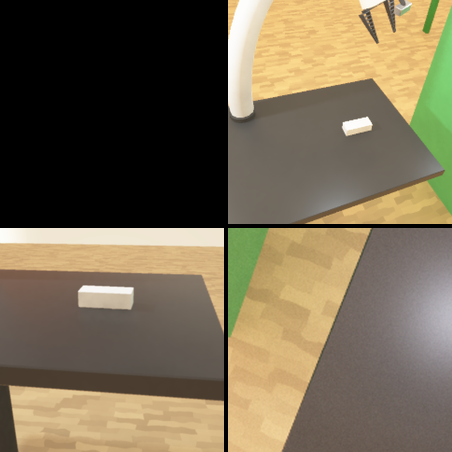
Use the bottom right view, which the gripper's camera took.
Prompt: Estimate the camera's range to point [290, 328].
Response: I'd estimate 100.4 cm.

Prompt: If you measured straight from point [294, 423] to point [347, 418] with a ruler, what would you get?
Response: ~5.0 cm

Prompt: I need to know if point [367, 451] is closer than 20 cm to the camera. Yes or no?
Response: No

